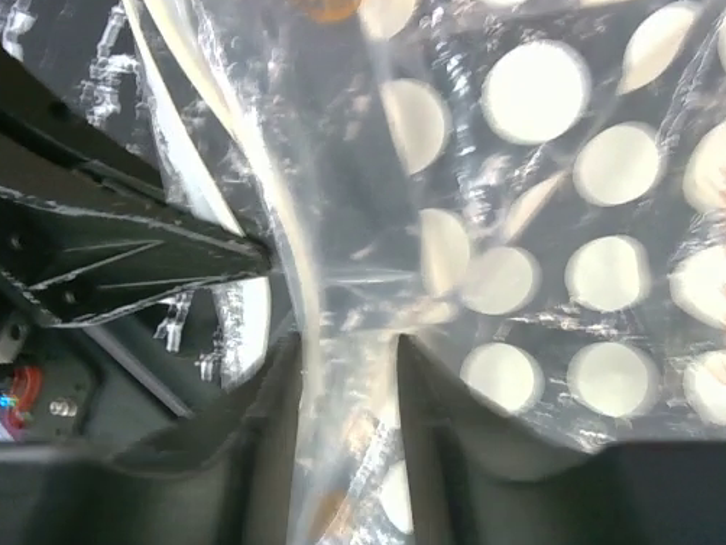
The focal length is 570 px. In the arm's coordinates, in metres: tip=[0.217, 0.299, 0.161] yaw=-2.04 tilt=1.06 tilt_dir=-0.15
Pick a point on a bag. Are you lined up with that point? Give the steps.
Bag: at (580, 138)
Going straight down, the gripper lands at: (481, 341)
Offset right in the image ~ 0.045 m
Offset up in the image ~ 0.090 m
Image right, in the arm's axes = (cos(yaw), sin(yaw)) = (cos(-2.04), sin(-2.04)) = (-0.452, -0.892)
Image up, in the arm's axes = (-sin(yaw), cos(yaw)) = (0.892, -0.452)
Move = offset right * image right + offset up * image up = 0.045 * (-0.452, -0.892) + 0.090 * (0.892, -0.452) = (0.060, -0.081) m
New position = tip + move = (0.217, 0.299) + (0.060, -0.081) = (0.277, 0.218) m
Distance to move = sqrt(0.060**2 + (-0.081)**2) = 0.101 m
Lined up (within 0.02 m)? 0.101 >= 0.02, so no
